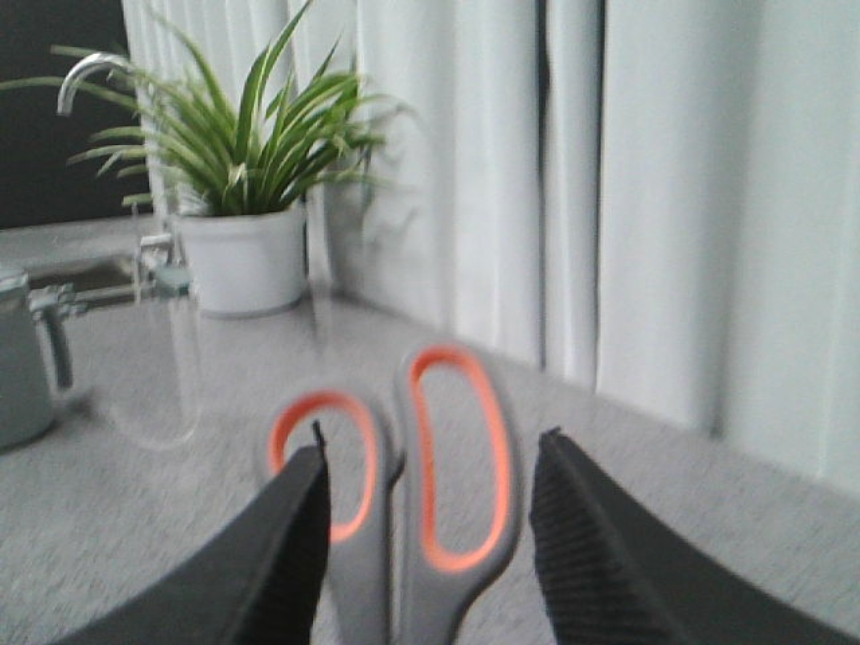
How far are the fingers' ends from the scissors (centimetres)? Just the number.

3.1

